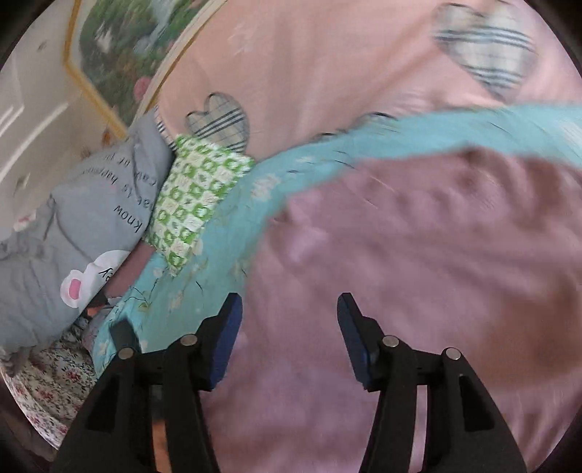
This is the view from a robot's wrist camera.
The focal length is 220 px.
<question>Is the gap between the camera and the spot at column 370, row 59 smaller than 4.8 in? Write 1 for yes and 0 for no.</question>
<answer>0</answer>
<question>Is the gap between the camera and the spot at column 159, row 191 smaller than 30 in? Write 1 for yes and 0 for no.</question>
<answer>1</answer>
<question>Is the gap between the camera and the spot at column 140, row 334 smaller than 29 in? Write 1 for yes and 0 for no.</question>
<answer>1</answer>
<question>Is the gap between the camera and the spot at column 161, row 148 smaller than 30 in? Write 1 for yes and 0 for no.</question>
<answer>1</answer>
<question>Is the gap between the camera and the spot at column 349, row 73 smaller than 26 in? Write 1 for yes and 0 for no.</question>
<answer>1</answer>
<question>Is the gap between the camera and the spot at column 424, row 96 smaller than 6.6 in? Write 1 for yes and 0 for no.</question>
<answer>0</answer>
